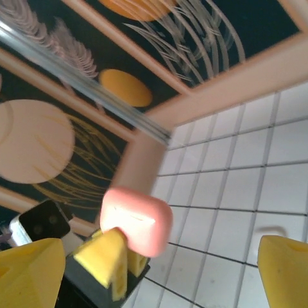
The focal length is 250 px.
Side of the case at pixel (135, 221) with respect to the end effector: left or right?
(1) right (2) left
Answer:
2
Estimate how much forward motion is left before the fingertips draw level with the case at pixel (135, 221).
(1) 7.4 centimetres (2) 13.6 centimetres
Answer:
1
